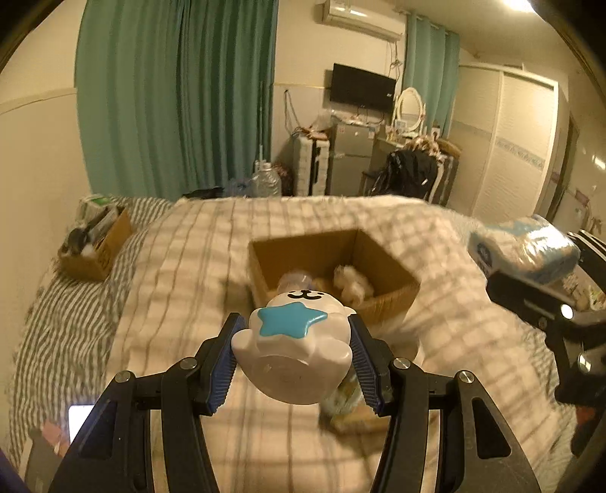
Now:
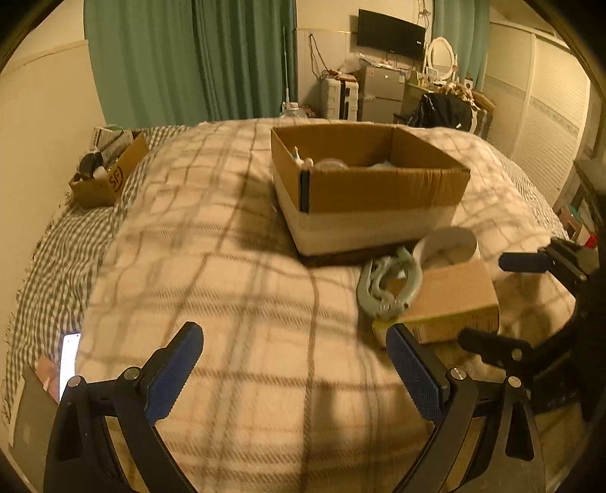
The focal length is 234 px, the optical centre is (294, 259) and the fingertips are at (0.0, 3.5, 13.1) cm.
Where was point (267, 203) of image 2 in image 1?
[246, 312]
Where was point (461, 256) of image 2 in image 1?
[407, 354]
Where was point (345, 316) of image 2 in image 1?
[311, 415]
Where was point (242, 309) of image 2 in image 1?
[241, 421]
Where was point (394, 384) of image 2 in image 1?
[347, 457]
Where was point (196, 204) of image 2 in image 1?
[188, 317]
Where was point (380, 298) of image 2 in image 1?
[336, 403]
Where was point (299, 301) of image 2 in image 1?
[279, 411]
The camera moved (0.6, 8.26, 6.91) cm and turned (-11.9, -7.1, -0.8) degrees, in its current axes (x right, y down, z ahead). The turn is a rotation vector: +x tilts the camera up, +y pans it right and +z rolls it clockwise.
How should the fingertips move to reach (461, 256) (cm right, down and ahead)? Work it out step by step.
Match in image 1: (407, 354)
Lens distortion: too large to triangulate
Depth ~ 21.9 cm
Right of the camera ~ 19.2 cm
Down from the camera ~ -0.3 cm
From the fingertips = (right, down, depth) - fingertips = (19.2, -0.3, 21.9) - (0.0, 3.5, 13.1) = (19.2, -3.8, 8.8) cm
If I closed now, would that point be between the fingertips? no
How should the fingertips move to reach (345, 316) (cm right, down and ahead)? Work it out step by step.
Match in image 1: (311, 415)
Lens distortion: too large to triangulate
Depth ~ 18.2 cm
Right of the camera ~ 4.2 cm
Down from the camera ~ 4.6 cm
From the fingertips = (right, down, depth) - fingertips = (4.2, 4.6, 18.2) - (0.0, 3.5, 13.1) = (4.2, 1.1, 5.1) cm
If I closed now, would that point be between the fingertips? no
